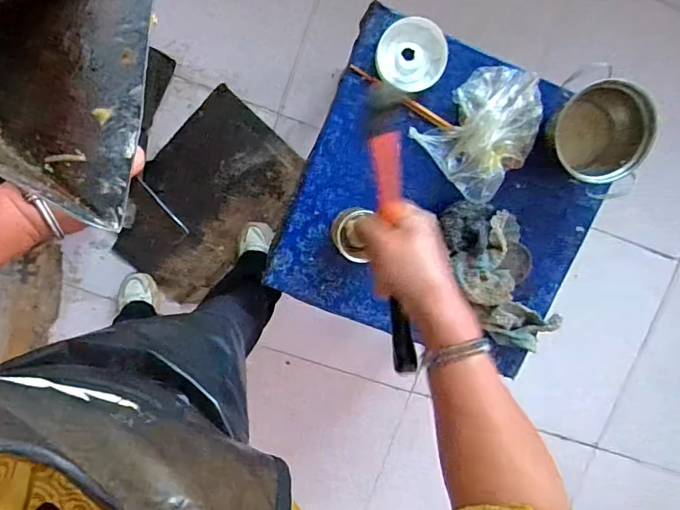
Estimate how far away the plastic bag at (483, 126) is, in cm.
77.5
